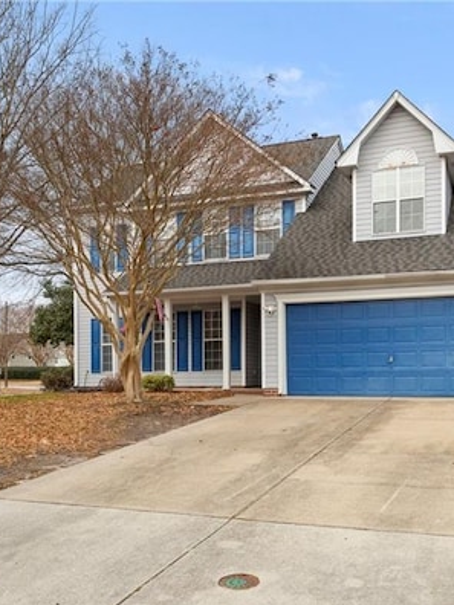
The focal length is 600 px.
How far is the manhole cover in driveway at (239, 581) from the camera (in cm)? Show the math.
Edge pixels: (218, 581), (259, 581)
Real size ≈ 25.7 cm
Size in the image = 259 − 218 = 41 px
Depth = focal length × real size / size in the image = 600 × 25.7 / 41 = 376.1 cm
